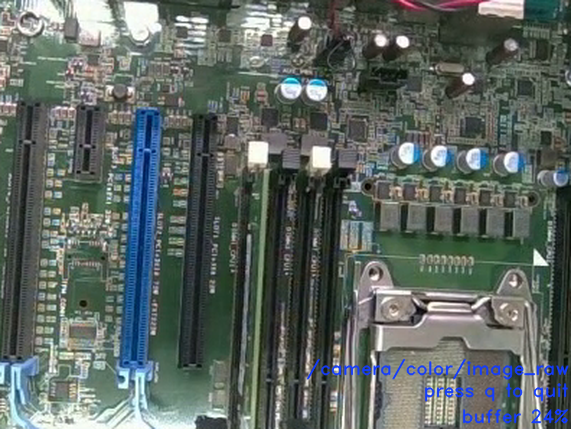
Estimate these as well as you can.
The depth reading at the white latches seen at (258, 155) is 19 cm.
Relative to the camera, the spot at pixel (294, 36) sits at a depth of 21 cm.
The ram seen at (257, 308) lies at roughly 21 cm from the camera.
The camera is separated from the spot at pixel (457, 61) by 23 cm.
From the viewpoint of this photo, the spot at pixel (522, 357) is 22 cm away.
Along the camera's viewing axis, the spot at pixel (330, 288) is 21 cm out.
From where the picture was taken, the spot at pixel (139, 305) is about 19 cm away.
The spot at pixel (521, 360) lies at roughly 22 cm from the camera.
